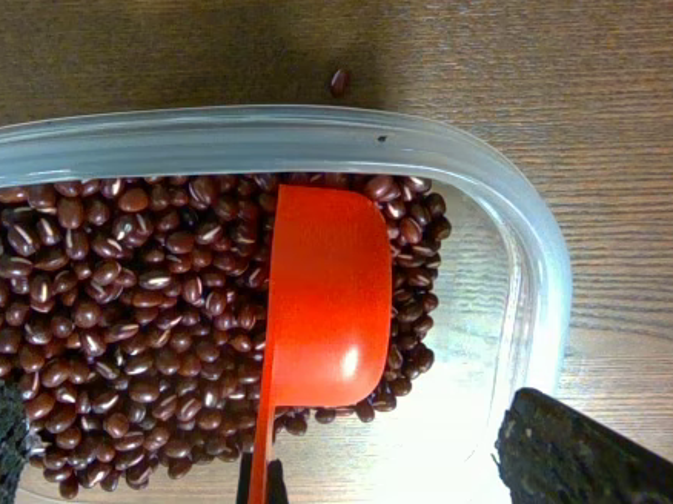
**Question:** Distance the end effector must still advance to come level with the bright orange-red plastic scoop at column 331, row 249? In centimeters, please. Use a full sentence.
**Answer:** Projected onto the approach axis, the distance from the fingertips to the bright orange-red plastic scoop at column 331, row 249 comes to 3.2cm.

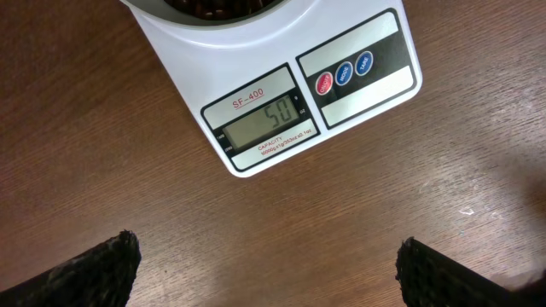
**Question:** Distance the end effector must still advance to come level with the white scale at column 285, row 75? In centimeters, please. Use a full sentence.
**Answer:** Projected onto the approach axis, the distance from the fingertips to the white scale at column 285, row 75 comes to 11.8cm.

